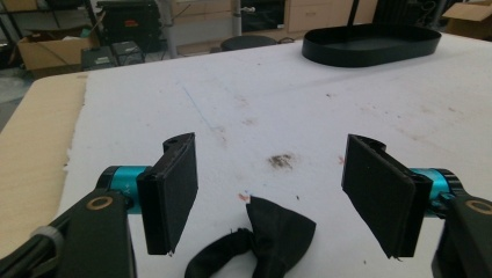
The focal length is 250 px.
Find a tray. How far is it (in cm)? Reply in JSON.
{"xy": [371, 55], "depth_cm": 41.7}
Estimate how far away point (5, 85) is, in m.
1.964
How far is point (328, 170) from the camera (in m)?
0.219
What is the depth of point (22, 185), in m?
0.233
